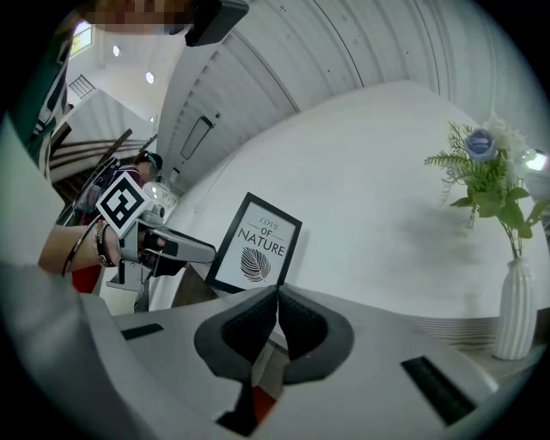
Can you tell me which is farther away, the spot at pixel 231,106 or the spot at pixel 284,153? spot at pixel 231,106
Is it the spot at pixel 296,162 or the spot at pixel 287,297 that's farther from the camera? spot at pixel 296,162
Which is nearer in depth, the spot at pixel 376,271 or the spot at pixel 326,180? spot at pixel 376,271
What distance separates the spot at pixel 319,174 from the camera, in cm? 42.9
